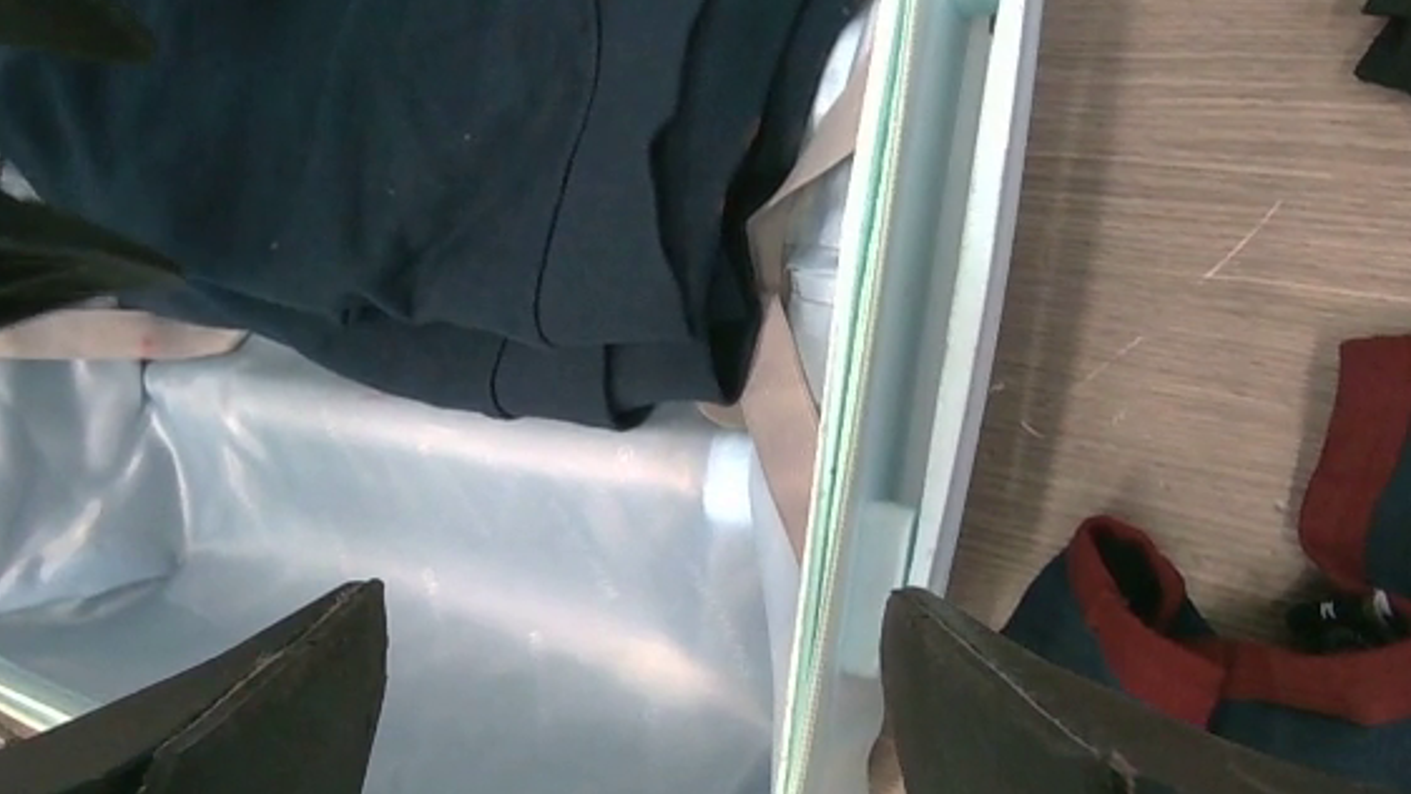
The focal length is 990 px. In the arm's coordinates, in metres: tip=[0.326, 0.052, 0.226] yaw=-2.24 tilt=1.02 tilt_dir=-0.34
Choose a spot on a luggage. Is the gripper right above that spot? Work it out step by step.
Luggage: at (633, 722)
Where the gripper would land: (821, 585)
Gap right in the image ≈ -0.117 m
Gap up in the image ≈ -0.061 m
Image right, in the arm's axes = (cos(yaw), sin(yaw)) = (cos(-2.24), sin(-2.24)) = (-0.620, -0.784)
Image up, in the arm's axes = (-sin(yaw), cos(yaw)) = (0.784, -0.620)
Move = gap right · image right + gap up · image up = -0.117 · (-0.620, -0.784) + (-0.061) · (0.784, -0.620) = (0.025, 0.130) m
Target = tip + move = (0.326, 0.052) + (0.025, 0.130) = (0.351, 0.182) m
Distance to move = √(0.025² + 0.130²) = 0.132 m
Lined up (within 0.02 m)? 0.132 ≥ 0.02, so no
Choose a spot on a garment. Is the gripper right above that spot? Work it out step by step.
Garment: at (460, 189)
Where the gripper would land: (821, 585)
Gap right in the image ≈ -0.136 m
Gap up in the image ≈ 0.131 m
Image right, in the arm's axes = (cos(yaw), sin(yaw)) = (cos(-2.24), sin(-2.24)) = (-0.620, -0.784)
Image up, in the arm's axes = (-sin(yaw), cos(yaw)) = (0.784, -0.620)
Move = gap right · image right + gap up · image up = -0.136 · (-0.620, -0.784) + 0.131 · (0.784, -0.620) = (0.187, 0.025) m
Target = tip + move = (0.326, 0.052) + (0.187, 0.025) = (0.513, 0.077) m
Distance to move = √(0.187² + 0.025²) = 0.189 m
Lined up (within 0.02 m)? 0.189 ≥ 0.02, so no
